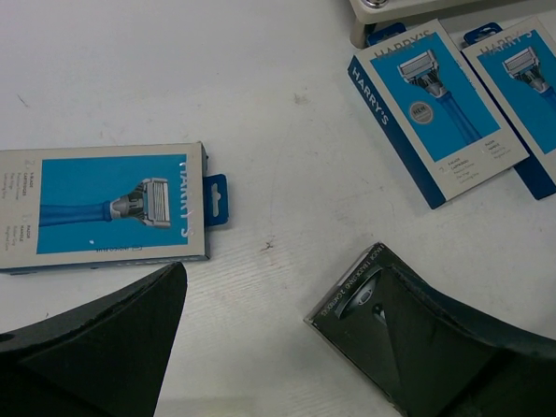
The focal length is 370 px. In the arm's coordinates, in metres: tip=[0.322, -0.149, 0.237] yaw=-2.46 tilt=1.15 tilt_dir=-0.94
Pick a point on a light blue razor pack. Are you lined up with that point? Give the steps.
Light blue razor pack: at (545, 98)
Where the gripper would land if lowered straight down: (271, 303)
Offset right in the image ≈ 0.298 m
Offset up in the image ≈ 0.227 m
Image right, in the arm's axes = (cos(yaw), sin(yaw)) = (cos(-2.46), sin(-2.46)) = (-0.777, -0.630)
Image up, in the arm's axes = (-sin(yaw), cos(yaw)) = (0.630, -0.777)
Move = offset right · image right + offset up · image up = 0.298 · (-0.777, -0.630) + 0.227 · (0.630, -0.777) = (-0.089, -0.364) m
Target = tip + move = (0.322, -0.149) + (-0.089, -0.364) = (0.233, -0.513) m
Distance to move = √((-0.089)² + (-0.364)²) = 0.375 m
Lined up (within 0.02 m)? 0.375 ≥ 0.02, so no
